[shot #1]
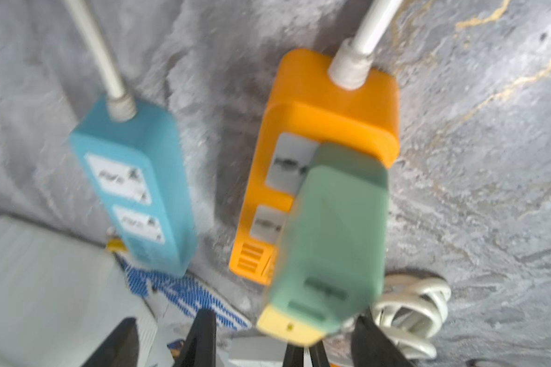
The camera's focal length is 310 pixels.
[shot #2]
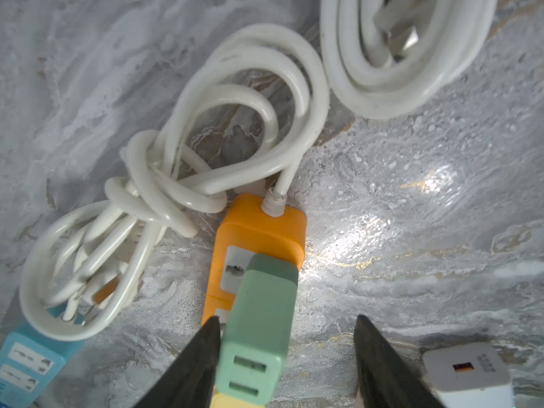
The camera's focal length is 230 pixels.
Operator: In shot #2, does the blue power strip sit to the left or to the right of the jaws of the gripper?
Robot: left
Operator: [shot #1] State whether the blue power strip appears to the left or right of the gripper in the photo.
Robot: left
